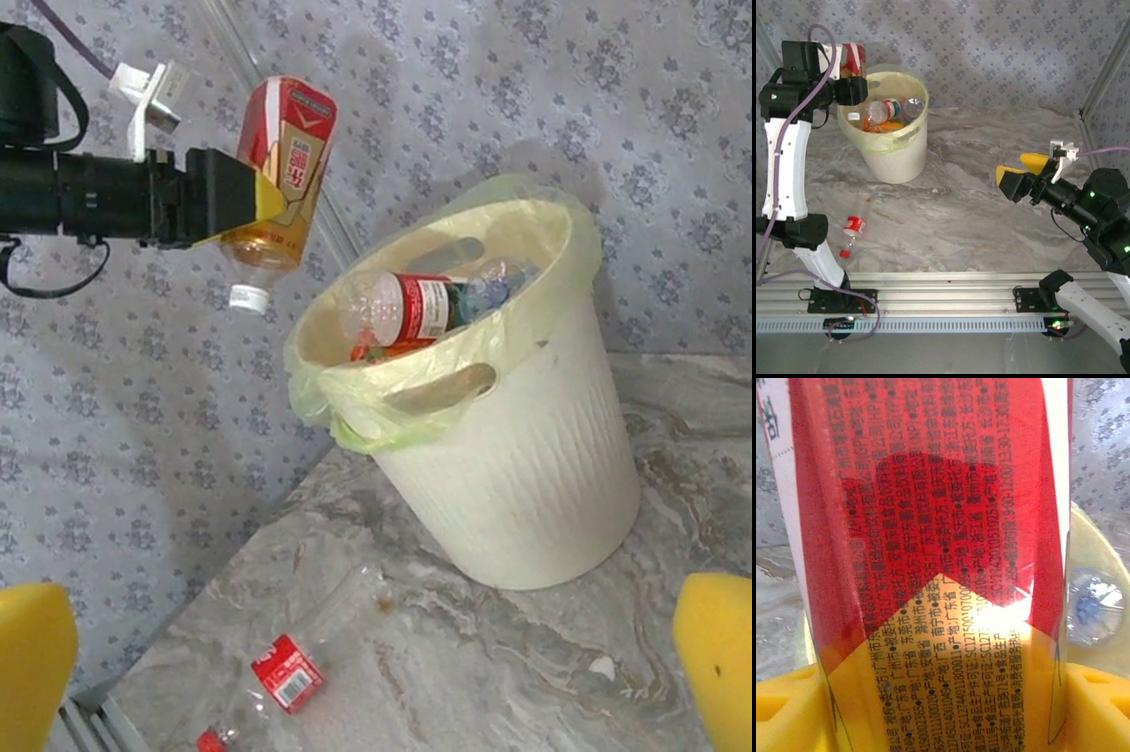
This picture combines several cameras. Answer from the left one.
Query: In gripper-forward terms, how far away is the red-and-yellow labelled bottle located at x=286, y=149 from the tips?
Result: 42.9 centimetres.
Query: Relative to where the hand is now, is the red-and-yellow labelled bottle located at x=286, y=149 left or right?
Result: Left.
